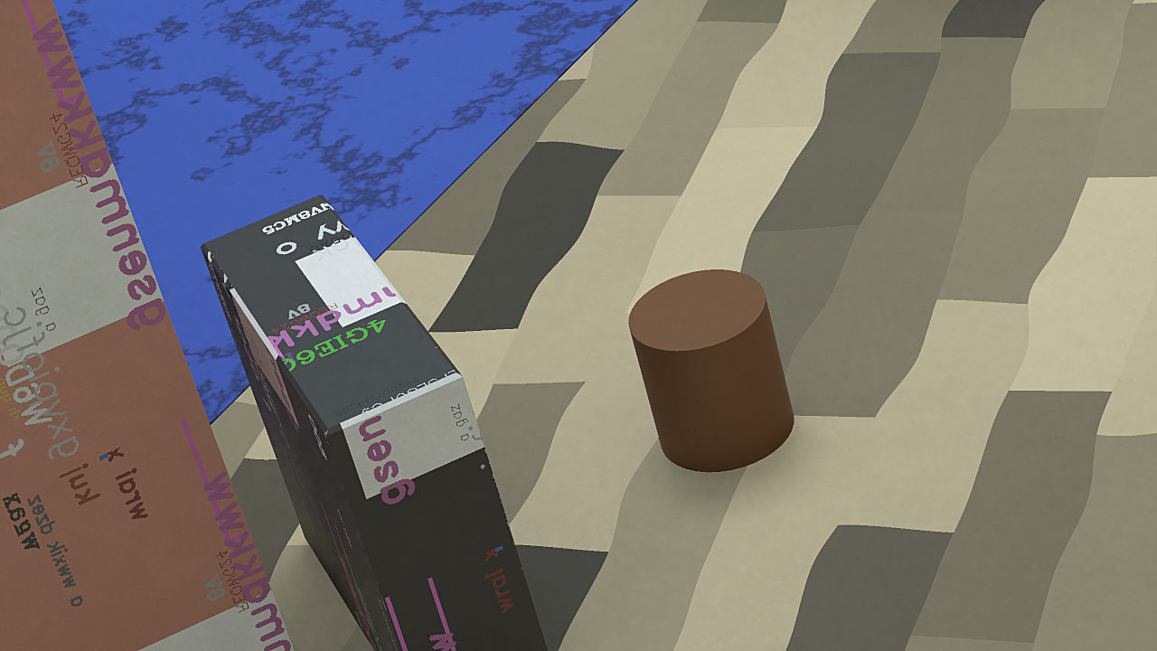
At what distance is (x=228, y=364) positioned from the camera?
65.8cm

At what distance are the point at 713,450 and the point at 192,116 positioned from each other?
0.23 metres

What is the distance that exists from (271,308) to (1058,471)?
0.15 meters

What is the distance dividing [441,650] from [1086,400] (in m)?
0.14

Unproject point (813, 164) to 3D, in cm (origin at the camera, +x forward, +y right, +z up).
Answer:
(67.1, 5.4, 3.7)

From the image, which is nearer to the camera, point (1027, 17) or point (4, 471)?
point (4, 471)

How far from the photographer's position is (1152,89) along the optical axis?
2.180 ft

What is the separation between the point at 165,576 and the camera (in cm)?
51.6

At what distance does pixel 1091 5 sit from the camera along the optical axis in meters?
0.70

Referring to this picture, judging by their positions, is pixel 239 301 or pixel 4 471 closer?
pixel 4 471

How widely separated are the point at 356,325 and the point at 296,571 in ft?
0.28

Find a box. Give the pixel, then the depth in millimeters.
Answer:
[372,438], 499 millimeters

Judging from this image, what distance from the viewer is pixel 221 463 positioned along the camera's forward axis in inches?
20.08

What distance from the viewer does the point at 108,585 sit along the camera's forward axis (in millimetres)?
512

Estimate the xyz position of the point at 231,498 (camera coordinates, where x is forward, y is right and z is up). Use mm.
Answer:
(514, -61, -30)

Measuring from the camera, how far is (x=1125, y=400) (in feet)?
1.88

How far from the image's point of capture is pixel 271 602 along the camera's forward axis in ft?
1.73

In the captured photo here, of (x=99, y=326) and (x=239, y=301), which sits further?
(x=239, y=301)
